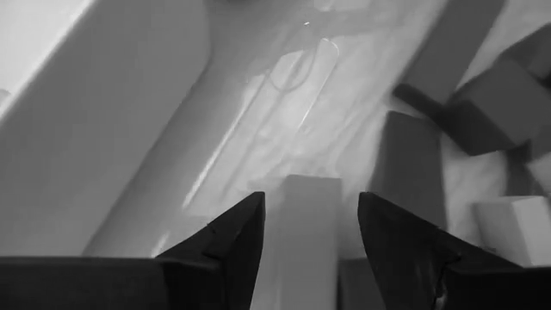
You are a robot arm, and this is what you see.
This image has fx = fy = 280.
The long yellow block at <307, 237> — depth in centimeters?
approximately 12.4 cm
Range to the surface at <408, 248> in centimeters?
approximately 6.8 cm
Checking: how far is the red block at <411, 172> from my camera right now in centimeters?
approximately 13.0 cm
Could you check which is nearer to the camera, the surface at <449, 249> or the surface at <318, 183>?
the surface at <449, 249>
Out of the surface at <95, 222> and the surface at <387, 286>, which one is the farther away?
the surface at <95, 222>
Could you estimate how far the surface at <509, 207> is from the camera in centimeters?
approximately 12.1 cm
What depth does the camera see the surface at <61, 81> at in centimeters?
approximately 6.5 cm
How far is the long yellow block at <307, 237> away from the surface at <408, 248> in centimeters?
approximately 6.0 cm
